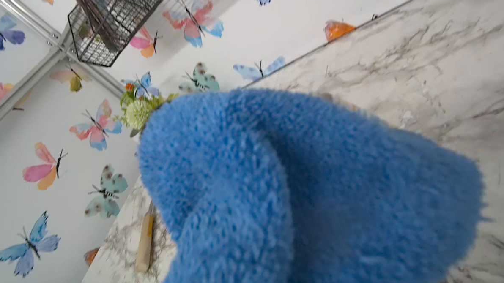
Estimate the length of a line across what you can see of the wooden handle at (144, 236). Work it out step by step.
True span ≈ 11.5 cm
Endpoints: (141, 272), (147, 214)
Span in pixels = √((147 − 141)² + (272 − 214)²) = 58 px
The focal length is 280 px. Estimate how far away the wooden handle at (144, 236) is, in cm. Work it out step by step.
Distance from the camera = focal length × true span ÷ span in pixels = 280 × 11.5 ÷ 58 = 55.5 cm
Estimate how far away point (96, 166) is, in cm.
85.6
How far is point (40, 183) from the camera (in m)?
0.753
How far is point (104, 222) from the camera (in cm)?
82.7
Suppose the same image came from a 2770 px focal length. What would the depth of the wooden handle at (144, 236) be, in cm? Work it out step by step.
Distance from the camera = focal length × true span ÷ span in pixels = 2770 × 11.5 ÷ 58 = 549.2 cm
